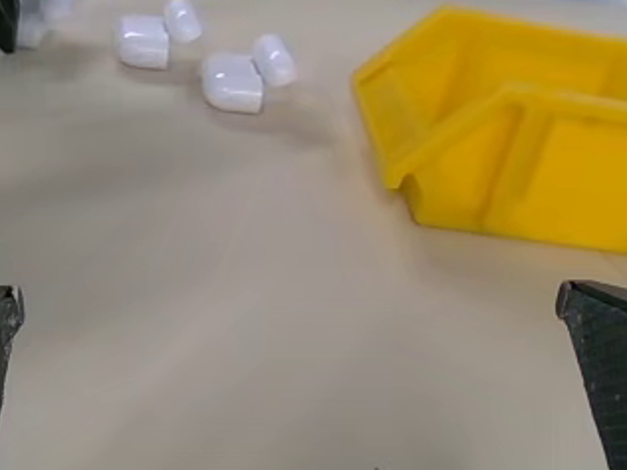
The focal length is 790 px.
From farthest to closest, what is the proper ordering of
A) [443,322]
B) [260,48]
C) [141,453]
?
[260,48] → [443,322] → [141,453]

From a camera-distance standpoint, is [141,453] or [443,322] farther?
[443,322]

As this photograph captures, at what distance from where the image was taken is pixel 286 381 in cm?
26.7

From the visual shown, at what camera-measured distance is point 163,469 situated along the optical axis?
0.223 meters

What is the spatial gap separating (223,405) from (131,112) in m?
0.219

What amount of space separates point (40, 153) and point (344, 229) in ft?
0.481

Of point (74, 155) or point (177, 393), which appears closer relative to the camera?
point (177, 393)

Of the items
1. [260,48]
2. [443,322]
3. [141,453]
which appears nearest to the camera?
[141,453]

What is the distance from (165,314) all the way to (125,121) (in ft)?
0.518

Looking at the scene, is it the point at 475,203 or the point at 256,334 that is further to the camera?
the point at 475,203

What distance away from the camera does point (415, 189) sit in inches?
14.69

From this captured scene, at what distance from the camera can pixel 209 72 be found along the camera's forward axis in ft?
1.437

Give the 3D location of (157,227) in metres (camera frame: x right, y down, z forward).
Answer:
(-0.066, -0.003, 0.329)

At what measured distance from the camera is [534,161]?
0.357 m

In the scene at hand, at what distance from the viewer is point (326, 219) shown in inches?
14.49

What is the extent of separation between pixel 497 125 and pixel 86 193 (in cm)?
18.1

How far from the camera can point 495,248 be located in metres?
0.378

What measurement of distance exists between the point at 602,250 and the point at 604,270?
0.018 meters

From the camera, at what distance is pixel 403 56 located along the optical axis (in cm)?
42.6

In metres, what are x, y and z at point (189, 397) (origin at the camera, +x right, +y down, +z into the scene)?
(-0.040, 0.053, 0.250)

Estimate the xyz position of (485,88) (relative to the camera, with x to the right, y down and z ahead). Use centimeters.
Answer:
(9.7, -8.4, 45.6)

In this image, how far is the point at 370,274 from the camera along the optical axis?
33.6 centimetres

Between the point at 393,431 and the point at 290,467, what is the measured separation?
4.1cm
